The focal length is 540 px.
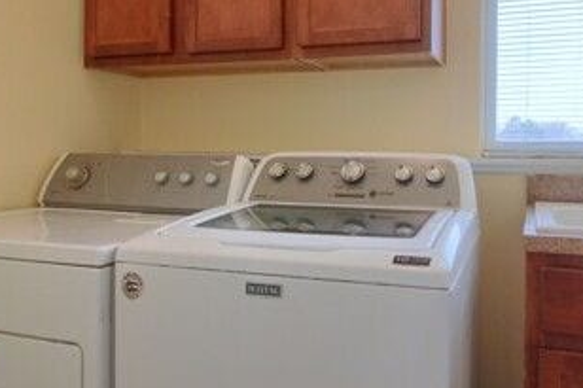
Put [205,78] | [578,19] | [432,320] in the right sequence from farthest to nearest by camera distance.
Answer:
[205,78] → [578,19] → [432,320]

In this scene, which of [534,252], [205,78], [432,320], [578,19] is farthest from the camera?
[205,78]

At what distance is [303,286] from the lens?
1.06 meters

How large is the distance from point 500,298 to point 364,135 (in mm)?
744

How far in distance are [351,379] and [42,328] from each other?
687 mm

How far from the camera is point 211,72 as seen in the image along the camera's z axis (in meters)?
2.21

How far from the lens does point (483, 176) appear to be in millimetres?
1784

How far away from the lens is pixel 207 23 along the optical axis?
1.86 meters

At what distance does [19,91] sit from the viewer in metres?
1.91

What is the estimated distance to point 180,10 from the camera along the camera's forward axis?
1912mm

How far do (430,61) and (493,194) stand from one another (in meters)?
0.50

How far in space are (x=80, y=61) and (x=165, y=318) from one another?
1.32 metres

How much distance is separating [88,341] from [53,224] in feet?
1.54

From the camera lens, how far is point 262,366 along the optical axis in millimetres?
1094

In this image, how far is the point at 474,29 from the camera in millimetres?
1800

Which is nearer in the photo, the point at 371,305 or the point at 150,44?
the point at 371,305

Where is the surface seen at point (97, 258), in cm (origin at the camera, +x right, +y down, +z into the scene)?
(-40, 13, 122)

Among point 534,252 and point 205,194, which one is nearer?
point 534,252

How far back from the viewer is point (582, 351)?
1.18 metres

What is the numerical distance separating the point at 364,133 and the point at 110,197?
892mm

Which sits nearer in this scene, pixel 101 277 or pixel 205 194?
pixel 101 277

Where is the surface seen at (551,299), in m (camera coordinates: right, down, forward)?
(0.60, 0.24, 1.20)

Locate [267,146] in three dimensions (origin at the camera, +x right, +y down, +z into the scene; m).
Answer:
(-0.08, -0.19, 2.16)
